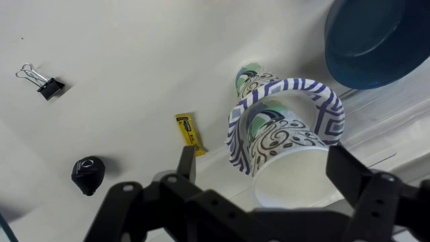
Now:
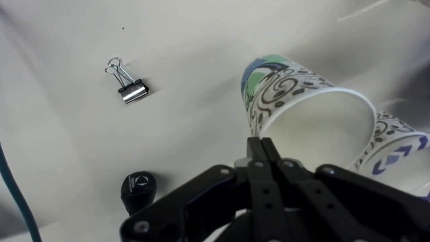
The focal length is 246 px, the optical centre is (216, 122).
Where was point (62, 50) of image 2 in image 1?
out of view
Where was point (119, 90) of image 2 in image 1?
[38, 90]
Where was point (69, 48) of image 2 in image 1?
out of view
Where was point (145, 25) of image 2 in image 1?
[39, 32]
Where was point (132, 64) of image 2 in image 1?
[42, 66]
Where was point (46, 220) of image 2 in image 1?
[25, 208]
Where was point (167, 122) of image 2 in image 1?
[93, 111]
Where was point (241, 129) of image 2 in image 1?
[161, 108]
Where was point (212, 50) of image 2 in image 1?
[105, 43]
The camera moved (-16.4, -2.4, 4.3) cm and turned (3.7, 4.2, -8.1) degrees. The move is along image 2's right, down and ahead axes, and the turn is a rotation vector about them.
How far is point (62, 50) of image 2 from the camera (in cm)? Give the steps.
Match in image 1: out of view, so can't triangulate
Estimated depth ~ 28.8 cm
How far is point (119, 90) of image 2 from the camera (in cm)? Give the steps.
Match in image 1: (38, 90)
Lens distortion: small
Corrected for the turn = (38, 90) rotated by (-3.7, -4.2, 8.1) degrees = (17, 77)
Shift in x = 17 - 119 = -102 px
Pixels from centre = 17 - 216 = -199 px
Depth = (focal length * move right - pixels from centre * move ahead) / shift = (246 * (-16.4) - (-199) * 4.3) / (-102) = (-4034.4 - (-855.7)) / (-102) = -3178.7 / (-102) = 31.2 cm
